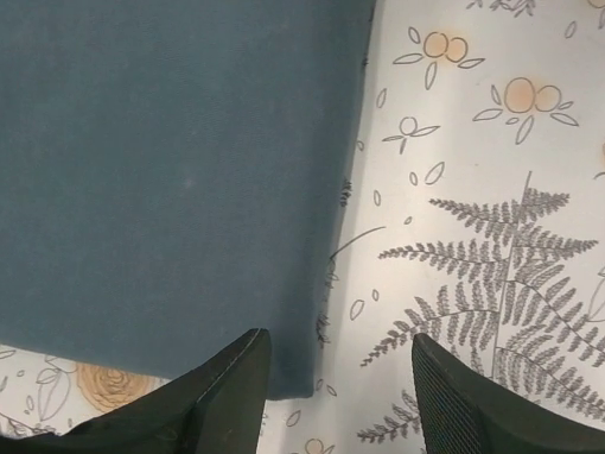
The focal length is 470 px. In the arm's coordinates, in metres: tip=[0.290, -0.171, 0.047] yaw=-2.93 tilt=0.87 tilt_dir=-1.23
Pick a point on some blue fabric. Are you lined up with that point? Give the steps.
Blue fabric: pixel (165, 138)
Going straight down, the gripper lands at: (351, 329)
Error right in the picture ~ -0.073 m
Error up in the picture ~ 0.075 m
Picture right, in the arm's axes = (cos(yaw), sin(yaw)) = (cos(-2.93), sin(-2.93)) = (-0.978, -0.210)
Picture up, in the arm's axes = (-sin(yaw), cos(yaw)) = (0.210, -0.978)
Move = error right * picture right + error up * picture up = -0.073 * (-0.978, -0.210) + 0.075 * (0.210, -0.978) = (0.087, -0.058) m
Target = tip + move = (0.290, -0.171) + (0.087, -0.058) = (0.377, -0.229) m
Length of the move = sqrt(0.087**2 + (-0.058)**2) = 0.105 m
Lined up (within 0.02 m)? 0.105 >= 0.02, so no
